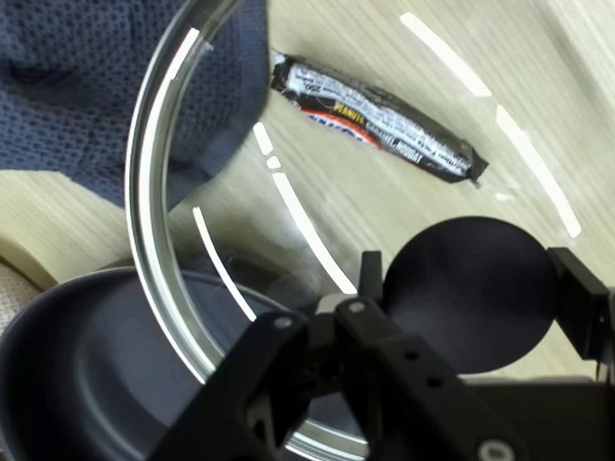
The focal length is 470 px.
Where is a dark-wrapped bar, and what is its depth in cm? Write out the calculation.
Position in the image: (382, 121)
Opposite edges: (273, 69), (485, 168)
Size in the image = √((485 − 273)² + (168 − 69)²) = 234 px
Real size ≈ 13.7 cm
Distance from the camera = focal length × real size ÷ size in the image = 470 × 13.7 ÷ 234 = 27.5 cm
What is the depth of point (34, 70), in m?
0.243
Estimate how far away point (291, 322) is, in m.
0.116
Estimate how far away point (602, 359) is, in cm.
12.0
